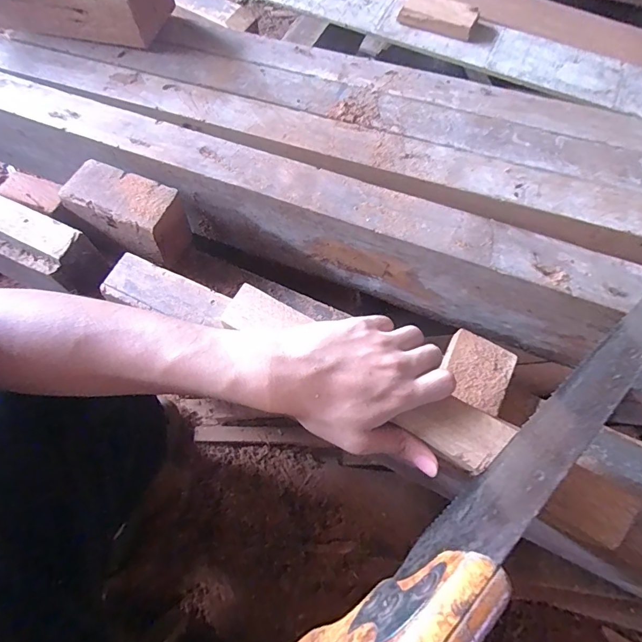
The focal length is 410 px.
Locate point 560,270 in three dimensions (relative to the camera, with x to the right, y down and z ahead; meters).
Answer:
(0.206, -0.046, 0.376)

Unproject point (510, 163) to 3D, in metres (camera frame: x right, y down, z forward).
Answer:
(0.187, -0.158, 0.417)

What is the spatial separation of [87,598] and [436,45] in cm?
101.3

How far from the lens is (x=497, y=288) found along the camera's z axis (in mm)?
396

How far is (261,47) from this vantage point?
18.61 inches

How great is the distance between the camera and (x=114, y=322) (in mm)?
273

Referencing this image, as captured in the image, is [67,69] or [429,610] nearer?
[429,610]

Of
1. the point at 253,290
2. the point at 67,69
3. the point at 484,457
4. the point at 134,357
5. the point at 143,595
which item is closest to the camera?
the point at 134,357

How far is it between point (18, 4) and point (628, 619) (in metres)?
1.114

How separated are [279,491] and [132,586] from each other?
24.4 cm

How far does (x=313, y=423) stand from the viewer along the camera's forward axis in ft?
0.932

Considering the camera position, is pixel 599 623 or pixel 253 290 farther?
pixel 599 623

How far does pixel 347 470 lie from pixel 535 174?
0.480 metres

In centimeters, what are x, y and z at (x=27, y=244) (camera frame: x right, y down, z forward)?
(-28.5, -7.4, 36.9)

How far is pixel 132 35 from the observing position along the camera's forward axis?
449 mm

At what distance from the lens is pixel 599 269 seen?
377 mm

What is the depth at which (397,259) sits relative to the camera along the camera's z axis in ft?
1.356

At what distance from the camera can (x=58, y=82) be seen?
44.3 centimetres

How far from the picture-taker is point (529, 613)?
2.076 feet

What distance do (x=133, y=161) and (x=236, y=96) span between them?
137mm

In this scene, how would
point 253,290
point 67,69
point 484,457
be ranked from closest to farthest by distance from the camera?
point 484,457
point 253,290
point 67,69

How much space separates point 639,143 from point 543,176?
4.50 inches

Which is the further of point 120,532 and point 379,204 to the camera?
point 120,532
